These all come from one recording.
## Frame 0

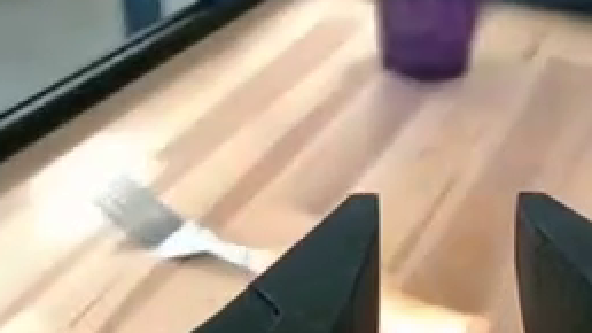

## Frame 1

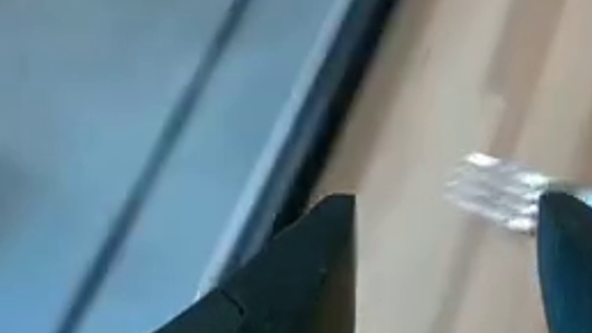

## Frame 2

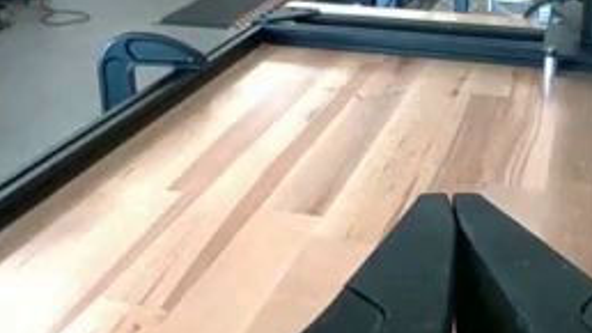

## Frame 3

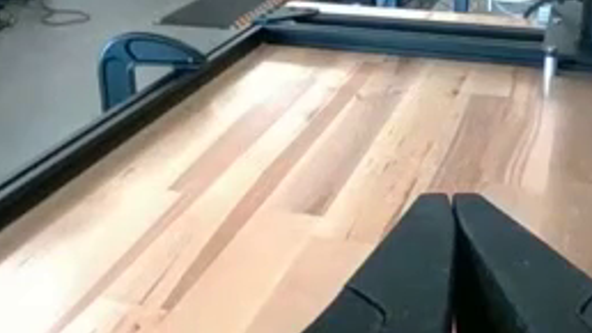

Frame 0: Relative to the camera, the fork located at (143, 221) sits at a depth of 38.6 centimetres.
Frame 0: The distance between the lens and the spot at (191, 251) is 36.5 centimetres.
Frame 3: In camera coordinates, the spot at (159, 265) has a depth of 44.7 centimetres.
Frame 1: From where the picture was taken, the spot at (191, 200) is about 182.1 centimetres away.
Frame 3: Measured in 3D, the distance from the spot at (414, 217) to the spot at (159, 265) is 36.6 centimetres.
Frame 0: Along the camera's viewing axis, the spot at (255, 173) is 42.0 centimetres out.
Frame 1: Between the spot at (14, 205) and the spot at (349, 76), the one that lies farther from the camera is the spot at (14, 205).
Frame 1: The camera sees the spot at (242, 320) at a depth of 7.0 centimetres.
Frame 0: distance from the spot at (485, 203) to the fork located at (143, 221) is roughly 17.5 centimetres
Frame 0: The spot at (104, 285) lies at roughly 35.1 centimetres from the camera.
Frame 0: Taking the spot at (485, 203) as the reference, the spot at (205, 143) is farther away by 5.9 centimetres.
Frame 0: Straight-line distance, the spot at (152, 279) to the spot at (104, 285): 2.1 centimetres.
